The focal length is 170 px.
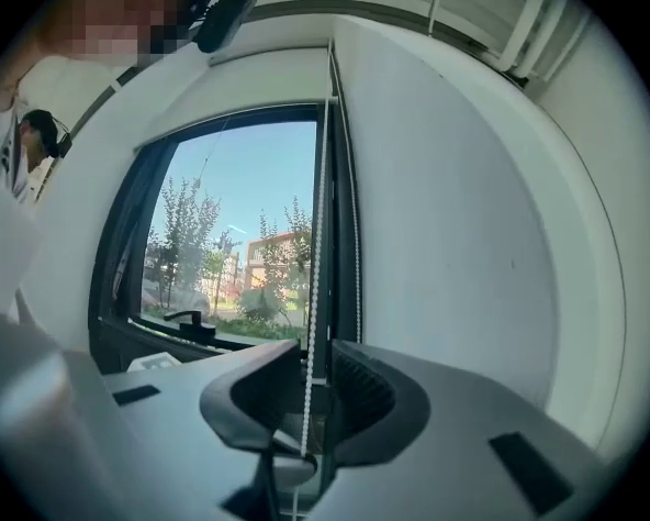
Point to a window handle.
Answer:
(189, 322)

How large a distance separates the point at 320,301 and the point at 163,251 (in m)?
0.546

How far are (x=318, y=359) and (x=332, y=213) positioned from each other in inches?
10.47

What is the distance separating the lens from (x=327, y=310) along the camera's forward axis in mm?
274

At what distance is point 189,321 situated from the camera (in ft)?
1.190

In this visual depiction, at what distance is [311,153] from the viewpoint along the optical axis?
1.497ft

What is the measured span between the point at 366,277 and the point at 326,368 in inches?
6.52

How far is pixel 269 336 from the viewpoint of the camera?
14.55 inches

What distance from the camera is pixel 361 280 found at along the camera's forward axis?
0.818 ft

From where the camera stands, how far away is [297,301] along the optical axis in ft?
1.255

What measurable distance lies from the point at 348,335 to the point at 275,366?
18.2 centimetres

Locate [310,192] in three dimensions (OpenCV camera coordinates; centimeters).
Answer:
(-3.9, -18.3, 43.0)

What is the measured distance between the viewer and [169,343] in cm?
25.7

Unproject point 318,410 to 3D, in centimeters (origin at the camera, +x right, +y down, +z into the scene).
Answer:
(-0.8, 26.9, 23.8)

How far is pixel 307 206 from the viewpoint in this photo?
423mm

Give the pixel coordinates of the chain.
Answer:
[316, 259]
